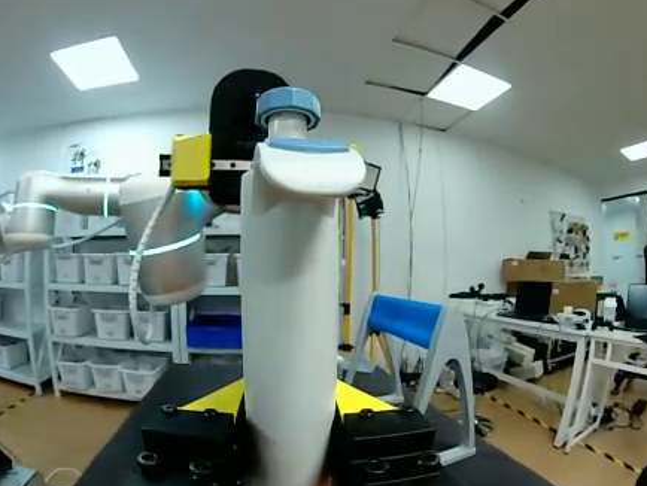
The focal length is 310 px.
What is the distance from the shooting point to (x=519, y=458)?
1.240m

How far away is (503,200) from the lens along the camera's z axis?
336.3 centimetres

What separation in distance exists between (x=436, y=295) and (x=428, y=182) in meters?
1.158

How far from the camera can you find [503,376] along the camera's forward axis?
84.92 inches

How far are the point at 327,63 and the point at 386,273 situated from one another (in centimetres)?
190.1

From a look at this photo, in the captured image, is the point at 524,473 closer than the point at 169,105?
Yes

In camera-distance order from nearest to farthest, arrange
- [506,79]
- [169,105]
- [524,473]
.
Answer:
1. [524,473]
2. [506,79]
3. [169,105]

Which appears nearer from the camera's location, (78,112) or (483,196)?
(78,112)

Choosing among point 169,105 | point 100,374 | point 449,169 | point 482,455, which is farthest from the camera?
point 449,169

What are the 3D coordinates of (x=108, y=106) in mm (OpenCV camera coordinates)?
(-1995, -1367, 2282)

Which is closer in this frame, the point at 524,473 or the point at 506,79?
the point at 524,473

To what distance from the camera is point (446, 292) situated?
3046 millimetres

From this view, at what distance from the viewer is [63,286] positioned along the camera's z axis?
177.5 centimetres

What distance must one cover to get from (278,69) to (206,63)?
560 mm

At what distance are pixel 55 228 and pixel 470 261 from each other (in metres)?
3.936

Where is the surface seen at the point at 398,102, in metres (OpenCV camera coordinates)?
(0.733, -1.338, 2.727)

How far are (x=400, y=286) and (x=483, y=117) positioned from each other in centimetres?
200.4

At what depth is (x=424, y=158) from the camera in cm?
315.2

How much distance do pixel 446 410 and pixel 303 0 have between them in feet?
9.715

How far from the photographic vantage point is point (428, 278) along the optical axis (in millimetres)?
3014

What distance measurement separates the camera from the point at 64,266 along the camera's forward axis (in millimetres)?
1843

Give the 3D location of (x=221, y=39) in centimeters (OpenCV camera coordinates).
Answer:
(-65.3, -142.3, 175.8)

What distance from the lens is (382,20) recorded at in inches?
63.55
